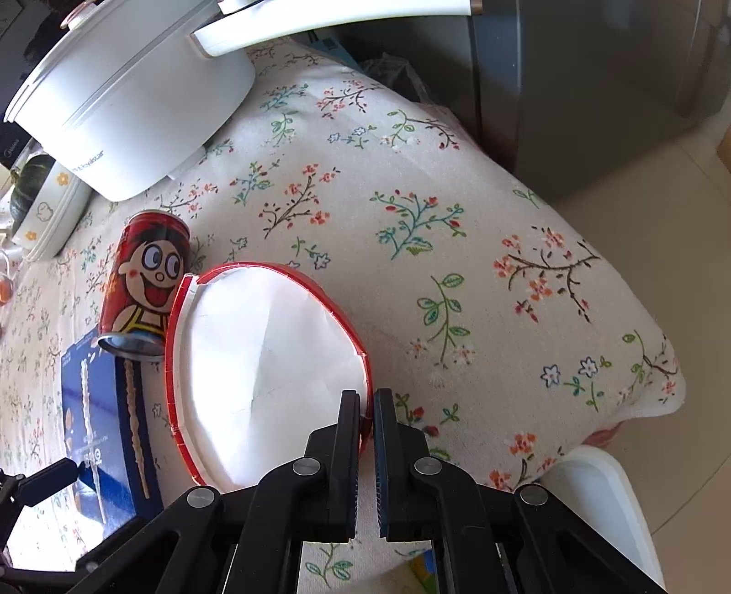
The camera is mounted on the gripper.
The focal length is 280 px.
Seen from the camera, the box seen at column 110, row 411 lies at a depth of 0.15 m.
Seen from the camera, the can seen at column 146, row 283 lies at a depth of 0.16 m.
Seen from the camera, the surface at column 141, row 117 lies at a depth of 0.18 m.
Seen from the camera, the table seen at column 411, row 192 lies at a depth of 0.18 m.
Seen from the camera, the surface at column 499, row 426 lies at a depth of 0.12 m.
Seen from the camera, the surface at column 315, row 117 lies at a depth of 0.23 m.
